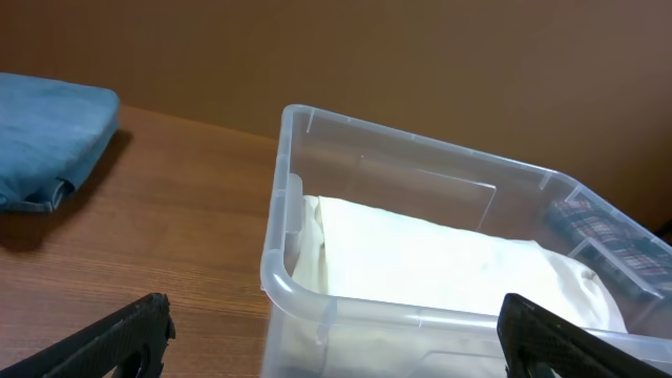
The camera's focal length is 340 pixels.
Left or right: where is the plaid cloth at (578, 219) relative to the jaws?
Right, judging by the image.
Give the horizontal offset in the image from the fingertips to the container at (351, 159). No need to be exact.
15 mm right or so.
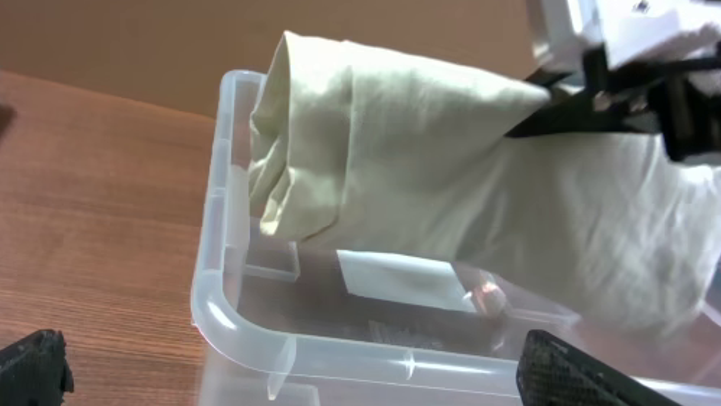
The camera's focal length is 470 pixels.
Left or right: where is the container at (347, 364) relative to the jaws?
Right, judging by the image.
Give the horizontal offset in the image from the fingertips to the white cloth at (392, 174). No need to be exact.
54 mm right or so.
